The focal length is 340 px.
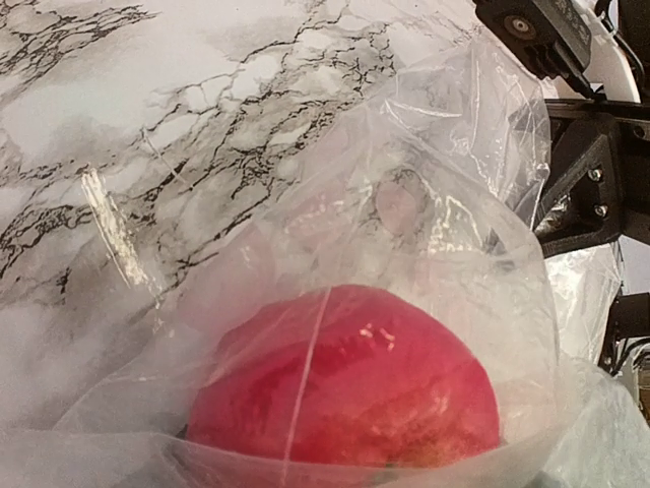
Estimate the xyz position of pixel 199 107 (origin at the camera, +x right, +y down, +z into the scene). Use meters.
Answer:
(-0.050, -0.055, 0.117)

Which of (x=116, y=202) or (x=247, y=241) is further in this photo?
(x=247, y=241)

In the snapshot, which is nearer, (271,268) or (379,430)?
(379,430)

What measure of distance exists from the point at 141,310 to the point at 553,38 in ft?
0.609

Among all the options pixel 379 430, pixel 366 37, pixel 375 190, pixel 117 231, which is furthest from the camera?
pixel 366 37

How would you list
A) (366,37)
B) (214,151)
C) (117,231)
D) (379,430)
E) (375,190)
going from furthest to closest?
(366,37) > (375,190) > (214,151) > (117,231) > (379,430)

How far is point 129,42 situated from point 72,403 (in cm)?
13.3

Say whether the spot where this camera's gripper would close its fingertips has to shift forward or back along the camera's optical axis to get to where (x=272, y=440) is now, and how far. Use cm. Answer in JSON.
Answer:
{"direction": "back", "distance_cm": 2.4}

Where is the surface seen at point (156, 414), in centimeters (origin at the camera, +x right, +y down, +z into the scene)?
(-5.4, 5.1, 8.8)

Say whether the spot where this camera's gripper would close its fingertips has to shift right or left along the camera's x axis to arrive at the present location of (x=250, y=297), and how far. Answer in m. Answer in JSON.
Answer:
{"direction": "left", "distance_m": 0.028}

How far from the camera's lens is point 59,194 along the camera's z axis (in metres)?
0.085

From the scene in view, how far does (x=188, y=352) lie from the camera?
9.7cm

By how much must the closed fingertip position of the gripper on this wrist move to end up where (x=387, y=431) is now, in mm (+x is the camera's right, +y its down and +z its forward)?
(12, -13, -24)

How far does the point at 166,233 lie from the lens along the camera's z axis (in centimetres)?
10.4

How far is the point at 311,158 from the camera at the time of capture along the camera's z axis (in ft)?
0.462

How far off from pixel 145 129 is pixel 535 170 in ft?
0.520

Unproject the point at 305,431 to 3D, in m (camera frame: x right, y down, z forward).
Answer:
(-0.006, 0.040, 0.069)

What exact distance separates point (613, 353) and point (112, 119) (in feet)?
1.860

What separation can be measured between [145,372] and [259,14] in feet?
0.535

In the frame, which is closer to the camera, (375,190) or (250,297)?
(250,297)

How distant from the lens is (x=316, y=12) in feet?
0.526

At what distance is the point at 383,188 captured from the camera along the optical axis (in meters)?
0.159

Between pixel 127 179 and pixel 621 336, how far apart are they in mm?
542

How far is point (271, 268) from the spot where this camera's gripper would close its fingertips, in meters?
0.058

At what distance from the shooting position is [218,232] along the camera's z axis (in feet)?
0.376

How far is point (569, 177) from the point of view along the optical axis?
12.2cm

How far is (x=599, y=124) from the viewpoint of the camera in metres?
0.116
